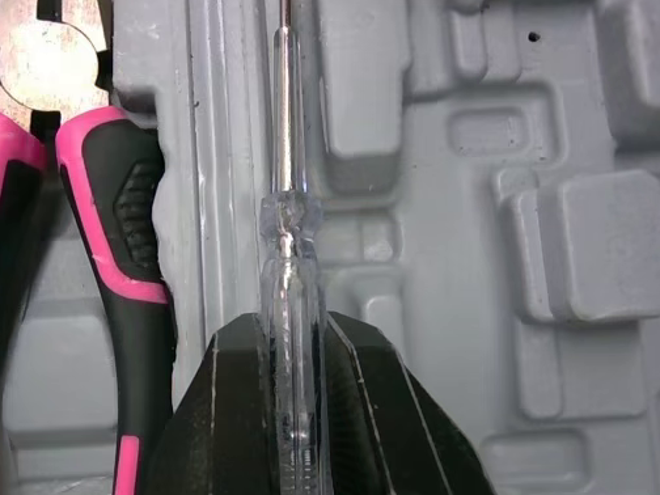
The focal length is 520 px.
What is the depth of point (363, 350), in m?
0.08
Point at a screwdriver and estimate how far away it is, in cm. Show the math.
Position in the image: (291, 211)
Endpoints: (261, 296), (323, 293)
Apparent size = √((323 − 261)² + (296 − 293)²) = 62 px
Real size ≈ 1.2 cm
Distance from the camera = focal length × real size ÷ apparent size = 520 × 1.2 ÷ 62 = 10.1 cm
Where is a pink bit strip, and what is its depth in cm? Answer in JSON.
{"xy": [76, 130], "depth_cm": 11.2}
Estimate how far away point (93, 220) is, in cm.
11.0
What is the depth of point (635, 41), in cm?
11.6
